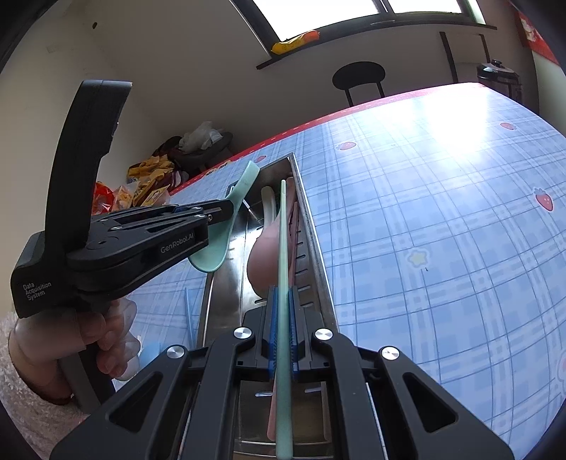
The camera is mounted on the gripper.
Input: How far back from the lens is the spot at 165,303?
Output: Around 248 millimetres.
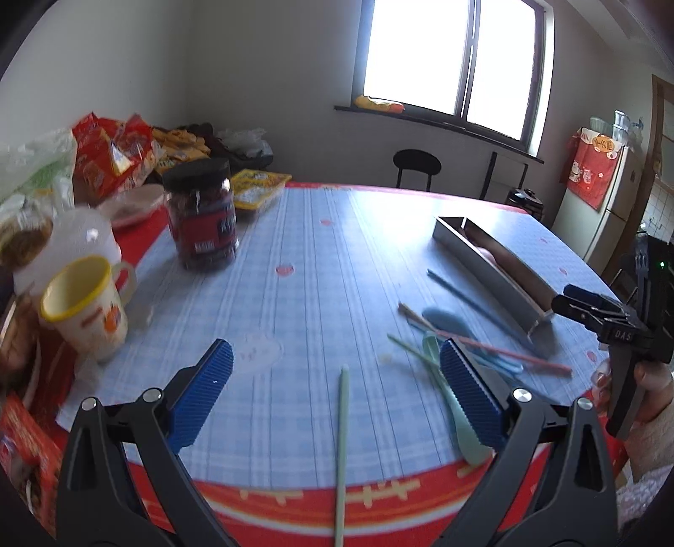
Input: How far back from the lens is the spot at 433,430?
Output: Around 188 millimetres.
